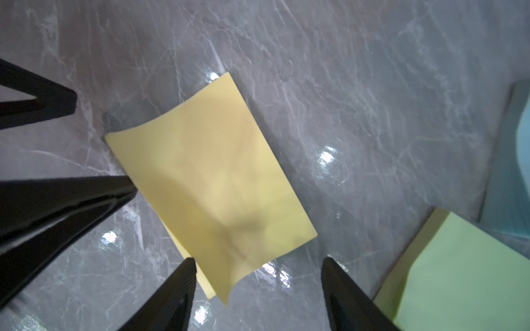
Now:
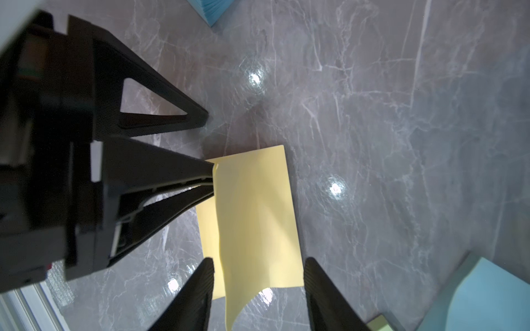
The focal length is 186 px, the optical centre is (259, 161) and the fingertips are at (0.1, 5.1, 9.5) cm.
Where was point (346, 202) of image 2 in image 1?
[349, 85]
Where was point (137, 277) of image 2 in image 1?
[121, 299]
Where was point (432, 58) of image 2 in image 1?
out of view
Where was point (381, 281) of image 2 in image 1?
[423, 167]
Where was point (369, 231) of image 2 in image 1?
[389, 110]
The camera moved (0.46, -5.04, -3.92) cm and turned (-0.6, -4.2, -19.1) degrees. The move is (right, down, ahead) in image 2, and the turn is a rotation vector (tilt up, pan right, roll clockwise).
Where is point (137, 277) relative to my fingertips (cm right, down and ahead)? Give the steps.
Same point in image 1: (121, 299)
Lens distortion: small
Without the rotation = (121, 299) rotated by (0.6, 4.2, 19.1) degrees = (108, 241)
Shift in y = 241 − 277 = -36 px
Pixels from centre = 241 − 161 = 80 px
Depth = (focal length × move down − pixels from centre × move ahead) ÷ shift = (186 × (-5.04) − 80 × (-3.92)) ÷ (-36) = (-937.44 − (-313.6)) ÷ (-36) = -623.84 ÷ (-36) = 17.3 cm
Right of the camera ≈ -11.4 cm
Down from the camera ≈ 10.1 cm
Offset = (right, down, depth) − fingertips = (-11.4, 10.1, 17.3) − (0.1, 5.1, 9.5) = (-11.5, 5.0, 7.8) cm
Is that point where the fingertips would close? no
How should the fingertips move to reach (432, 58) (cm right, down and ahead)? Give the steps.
Same point in image 1: out of view, so can't triangulate
Depth by eye ≈ 13.1 cm
Right of the camera ≈ 12.3 cm
Down from the camera ≈ -6.8 cm
Offset = (right, down, depth) − fingertips = (12.3, -6.8, 13.1) − (0.1, 5.1, 9.5) = (12.2, -11.9, 3.6) cm
Is that point where the fingertips would close? no
